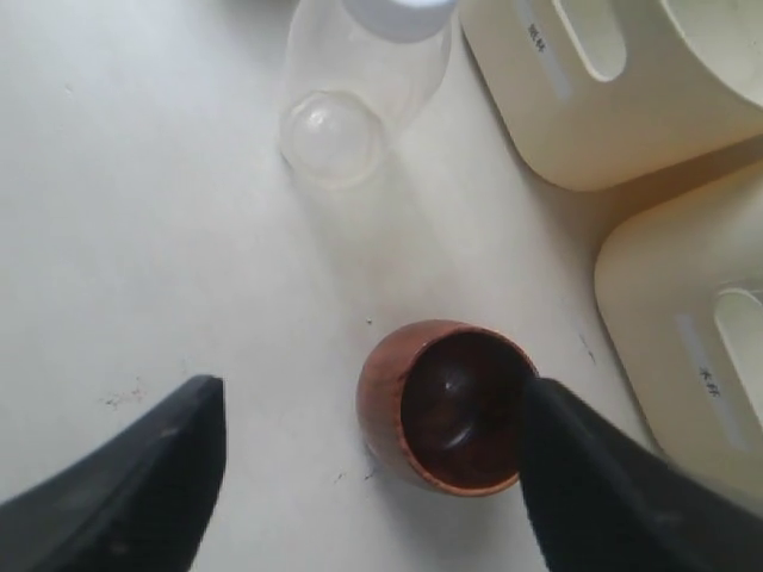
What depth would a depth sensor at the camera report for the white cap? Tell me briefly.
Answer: Depth: 17.8 cm.
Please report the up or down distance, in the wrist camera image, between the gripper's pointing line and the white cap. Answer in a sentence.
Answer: Move 7.8 cm up.
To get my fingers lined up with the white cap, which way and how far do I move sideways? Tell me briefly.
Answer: Looks like 0.7 cm to the right.
